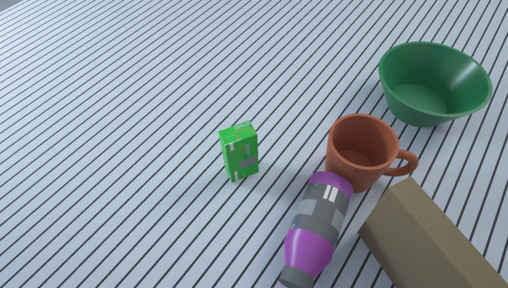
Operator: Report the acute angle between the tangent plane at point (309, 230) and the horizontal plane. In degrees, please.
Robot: around 10 deg
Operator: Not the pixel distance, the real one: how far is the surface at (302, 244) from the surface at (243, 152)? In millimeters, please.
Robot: around 110 millimeters
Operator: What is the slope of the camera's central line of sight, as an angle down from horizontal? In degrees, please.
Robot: around 55 deg
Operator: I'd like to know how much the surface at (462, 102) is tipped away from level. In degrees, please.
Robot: around 64 deg
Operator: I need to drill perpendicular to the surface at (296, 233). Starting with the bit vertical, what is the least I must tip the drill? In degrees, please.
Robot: around 40 deg
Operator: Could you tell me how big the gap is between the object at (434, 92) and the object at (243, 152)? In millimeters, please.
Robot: around 175 millimeters
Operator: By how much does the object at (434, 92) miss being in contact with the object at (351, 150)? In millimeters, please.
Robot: around 47 millimeters
